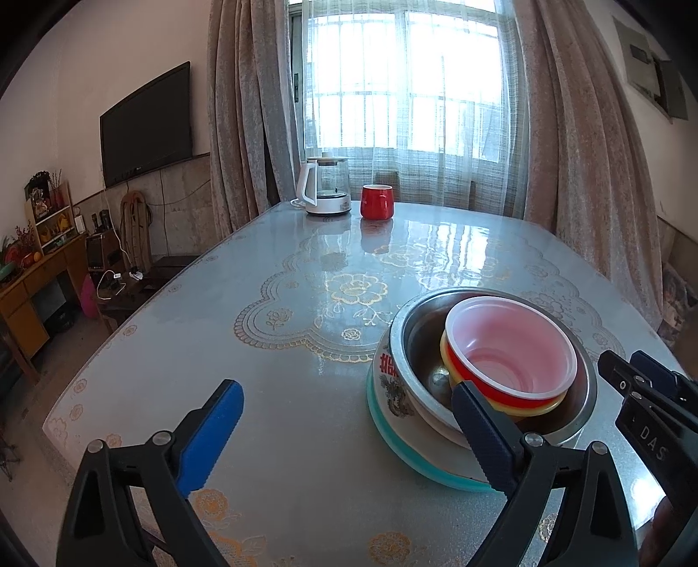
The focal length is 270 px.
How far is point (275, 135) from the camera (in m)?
0.925
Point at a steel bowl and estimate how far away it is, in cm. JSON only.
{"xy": [419, 349], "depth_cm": 21.1}
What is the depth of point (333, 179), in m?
0.683
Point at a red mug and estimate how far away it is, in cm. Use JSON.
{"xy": [378, 201], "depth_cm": 63.3}
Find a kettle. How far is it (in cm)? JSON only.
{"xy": [325, 188], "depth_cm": 69.1}
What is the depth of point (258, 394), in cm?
22.4
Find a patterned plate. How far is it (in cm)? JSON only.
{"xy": [393, 393], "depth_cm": 18.4}
